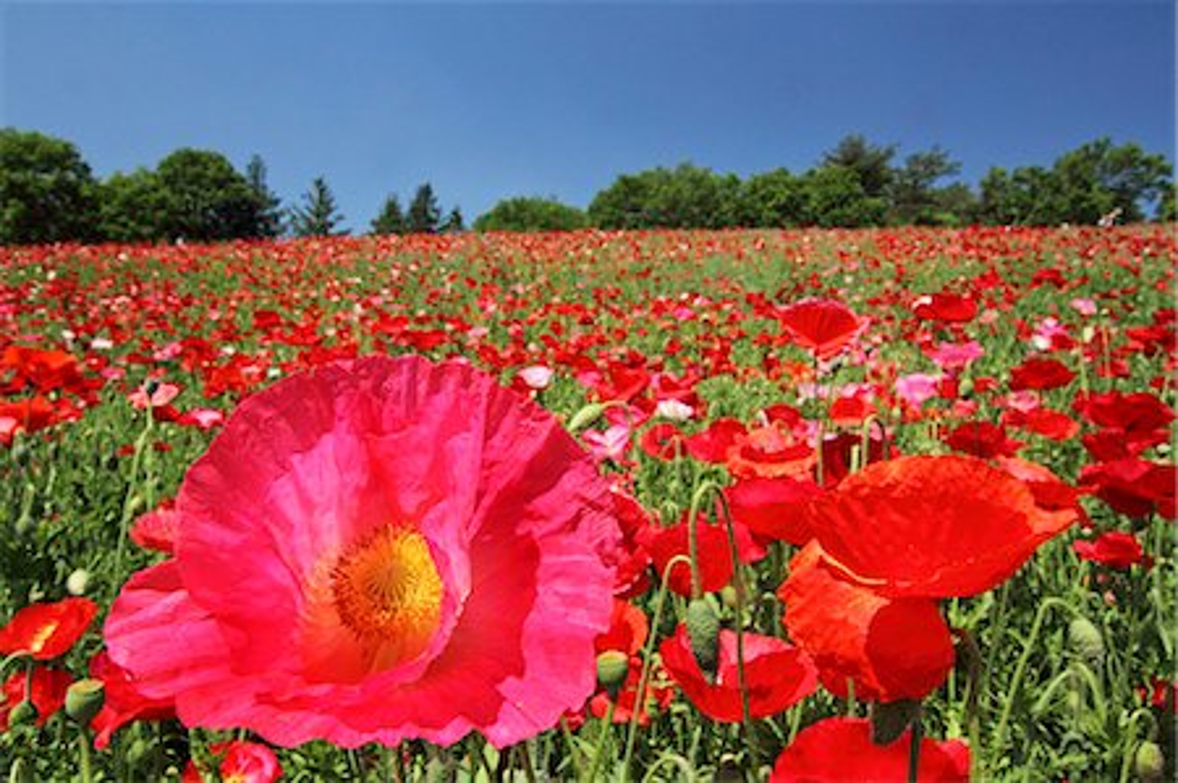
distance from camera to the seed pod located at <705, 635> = 30.5 cm
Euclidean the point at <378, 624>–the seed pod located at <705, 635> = 9.9 cm
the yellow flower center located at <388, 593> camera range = 24.3 cm
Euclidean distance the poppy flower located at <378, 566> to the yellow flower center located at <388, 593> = 0.6 cm
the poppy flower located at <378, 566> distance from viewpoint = 24.4 cm
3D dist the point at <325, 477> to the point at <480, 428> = 3.5 cm
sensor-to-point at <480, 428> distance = 22.8 cm
